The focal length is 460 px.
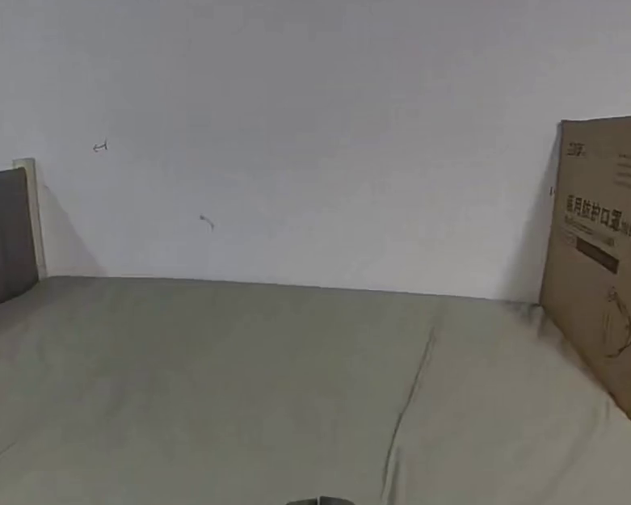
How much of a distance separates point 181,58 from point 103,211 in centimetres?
50.0

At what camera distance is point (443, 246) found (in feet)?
3.908

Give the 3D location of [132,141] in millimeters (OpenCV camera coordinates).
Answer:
(-516, -326, 1229)

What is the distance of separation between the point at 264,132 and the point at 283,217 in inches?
9.21

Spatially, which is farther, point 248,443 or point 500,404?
point 500,404

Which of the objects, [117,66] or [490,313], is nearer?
[490,313]

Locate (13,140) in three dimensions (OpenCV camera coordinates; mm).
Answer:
(-974, -393, 1270)

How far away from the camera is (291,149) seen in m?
1.186

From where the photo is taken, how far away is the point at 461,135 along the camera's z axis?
1.122m

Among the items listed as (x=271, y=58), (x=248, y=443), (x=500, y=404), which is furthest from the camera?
(x=271, y=58)

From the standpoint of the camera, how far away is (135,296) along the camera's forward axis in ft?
3.687

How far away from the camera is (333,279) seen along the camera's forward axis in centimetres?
124.8

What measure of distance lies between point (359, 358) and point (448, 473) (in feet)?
1.087

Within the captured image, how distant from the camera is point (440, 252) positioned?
119.6cm

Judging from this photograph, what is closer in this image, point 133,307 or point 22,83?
point 133,307

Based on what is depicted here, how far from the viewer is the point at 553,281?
108.2cm

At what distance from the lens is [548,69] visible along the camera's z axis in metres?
1.048

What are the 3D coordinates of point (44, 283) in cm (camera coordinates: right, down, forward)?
(-83.5, 7.2, 125.5)

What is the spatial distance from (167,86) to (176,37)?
0.454 ft

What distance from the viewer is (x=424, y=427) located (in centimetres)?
60.0

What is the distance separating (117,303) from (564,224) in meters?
1.134

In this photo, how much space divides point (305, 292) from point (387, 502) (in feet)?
2.491

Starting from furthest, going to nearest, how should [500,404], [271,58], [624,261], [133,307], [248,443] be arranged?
1. [271,58]
2. [133,307]
3. [624,261]
4. [500,404]
5. [248,443]
